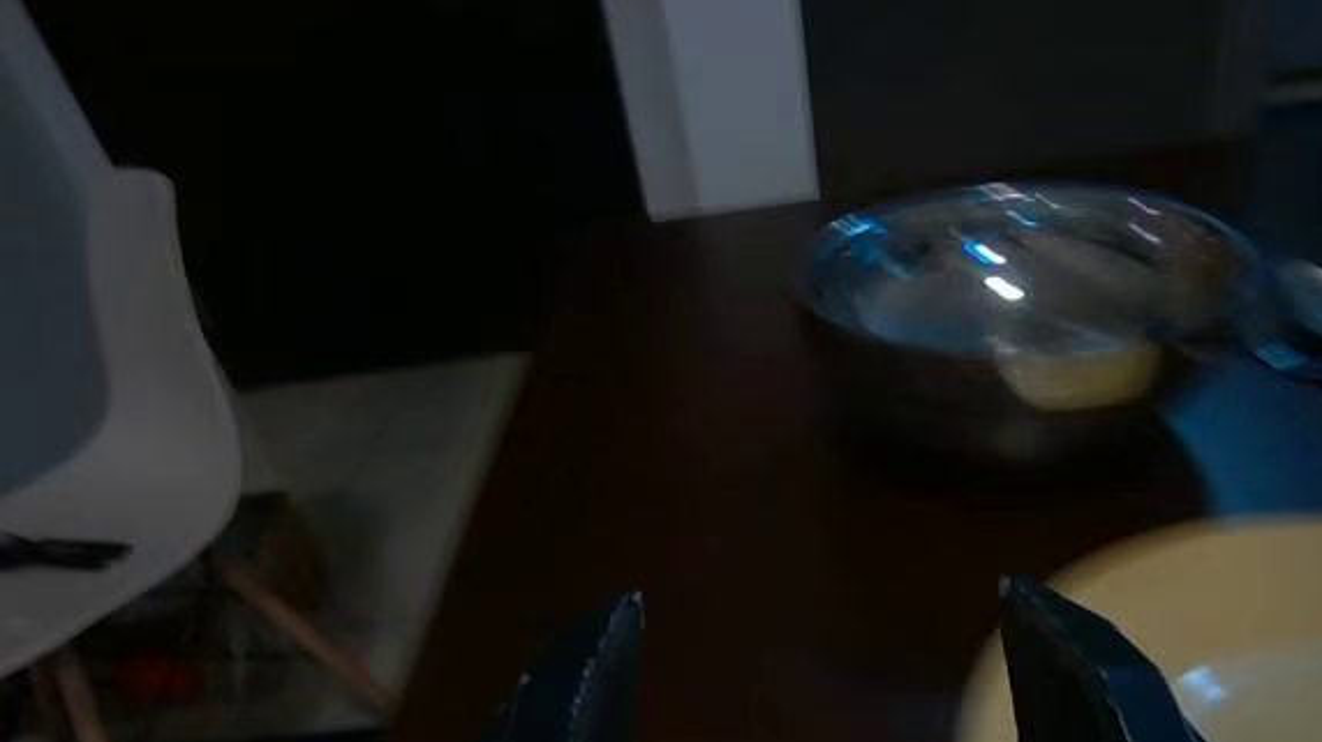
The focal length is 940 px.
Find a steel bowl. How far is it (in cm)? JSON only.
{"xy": [1004, 324], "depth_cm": 37.9}
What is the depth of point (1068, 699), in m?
0.089
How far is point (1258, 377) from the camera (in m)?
0.377
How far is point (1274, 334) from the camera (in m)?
0.402
